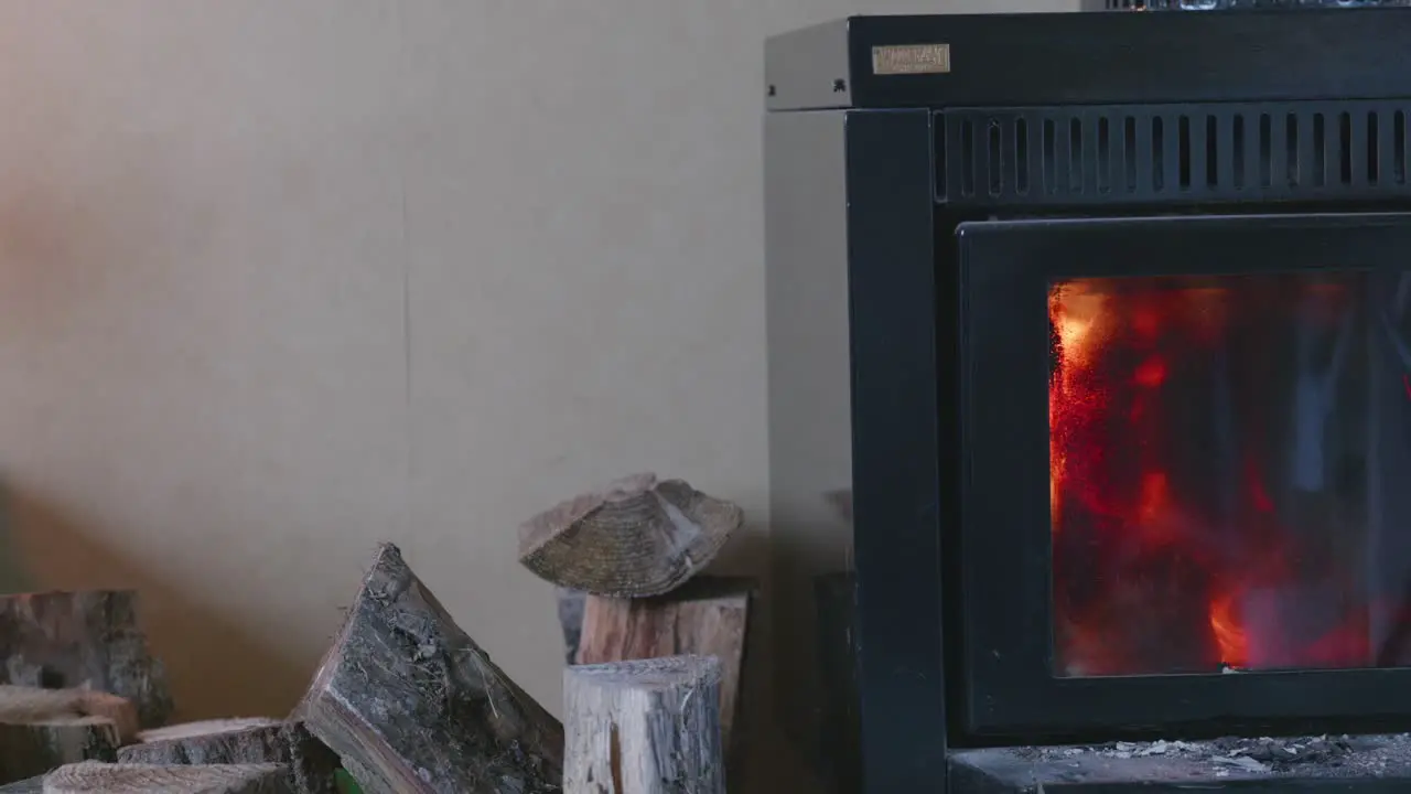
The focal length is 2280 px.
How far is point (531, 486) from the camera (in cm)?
217.9
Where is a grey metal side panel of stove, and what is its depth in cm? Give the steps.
Location: (810, 438)
Edges: (805, 116), (821, 778)
Span in pixels = sqrt((821 - 805)^2 + (778 - 116)^2) = 662 px
Physical span ≈ 54.4 cm
Distance = focal length * physical span / span in pixels = 2280 * 54.4 / 662 = 187.4 cm
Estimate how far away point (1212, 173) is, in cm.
169.9
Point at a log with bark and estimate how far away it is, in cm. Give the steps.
Location: (427, 699)
Edges: (338, 632), (548, 793)
Span in pixels = sqrt((548 - 338)^2 + (793 - 632)^2) = 265 px
Physical span ≈ 20.3 cm
Distance = focal length * physical span / span in pixels = 2280 * 20.3 / 265 = 174.7 cm
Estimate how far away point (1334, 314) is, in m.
1.70
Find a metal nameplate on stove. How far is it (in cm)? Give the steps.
Location: (912, 60)
Edges: (872, 61), (950, 58)
Span in pixels = sqrt((950 - 872)^2 + (61 - 58)^2) = 78 px
Physical span ≈ 5.7 cm
Distance = focal length * physical span / span in pixels = 2280 * 5.7 / 78 = 166.6 cm
